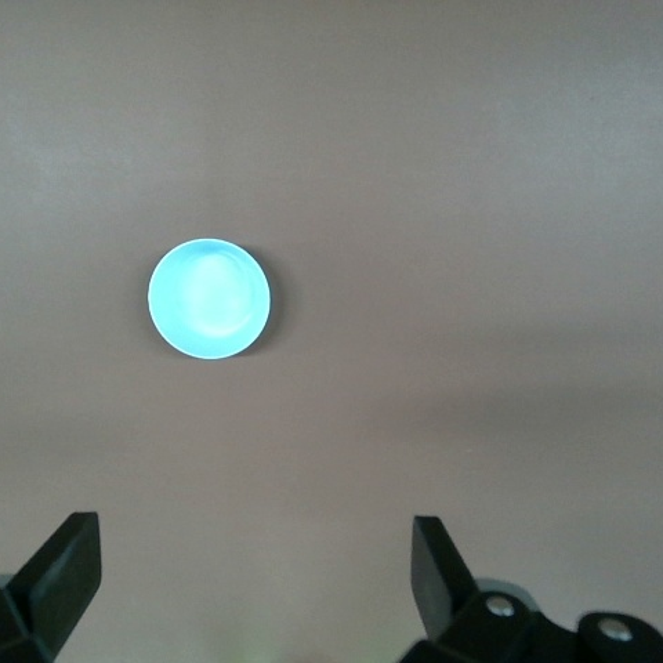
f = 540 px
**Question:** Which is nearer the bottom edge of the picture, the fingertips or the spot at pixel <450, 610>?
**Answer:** the spot at pixel <450, 610>

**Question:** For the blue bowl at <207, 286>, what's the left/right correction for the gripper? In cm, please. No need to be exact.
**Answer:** left 8 cm

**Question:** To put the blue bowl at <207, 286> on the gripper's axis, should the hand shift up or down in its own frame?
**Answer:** up

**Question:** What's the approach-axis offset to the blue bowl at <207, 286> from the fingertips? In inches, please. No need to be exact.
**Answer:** approximately 16 in

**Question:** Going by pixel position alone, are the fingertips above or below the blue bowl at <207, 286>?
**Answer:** below

